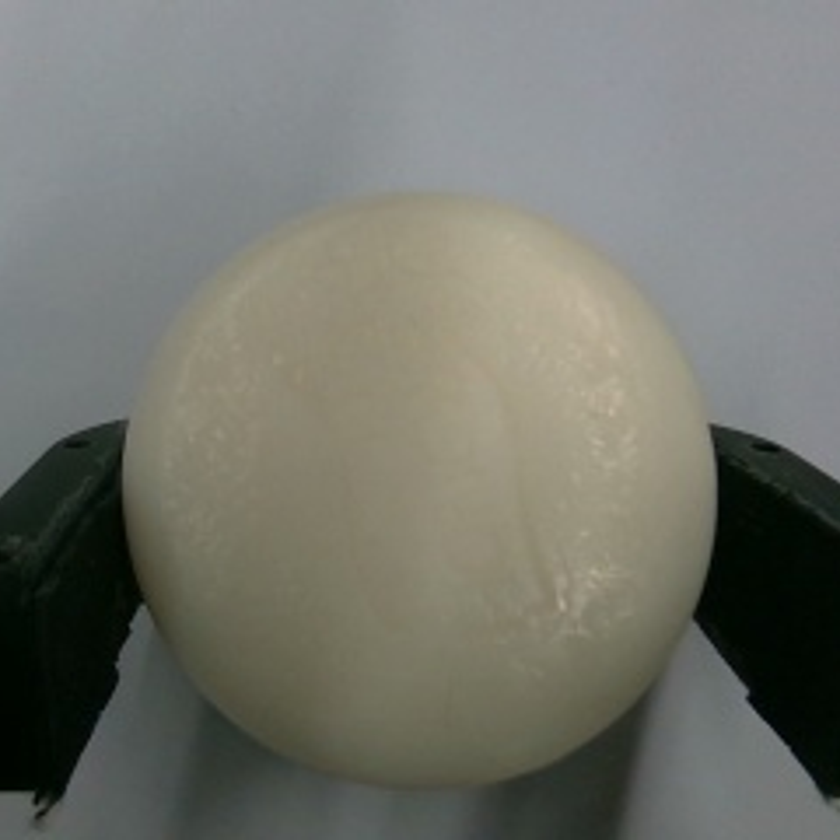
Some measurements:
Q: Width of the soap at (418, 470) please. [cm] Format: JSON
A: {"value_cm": 5.7}
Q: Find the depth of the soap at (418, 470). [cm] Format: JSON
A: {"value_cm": 7.0}
